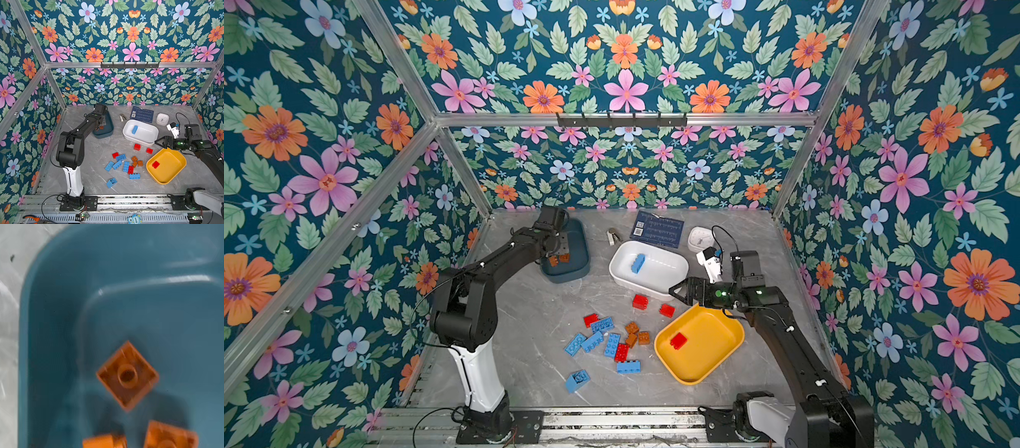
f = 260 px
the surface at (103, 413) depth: 7 inches
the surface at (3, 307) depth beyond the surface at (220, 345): 2 inches
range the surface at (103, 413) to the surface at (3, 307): 5 inches
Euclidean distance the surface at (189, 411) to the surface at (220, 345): 2 inches
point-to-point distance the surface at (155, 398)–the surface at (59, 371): 3 inches
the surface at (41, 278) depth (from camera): 6 inches
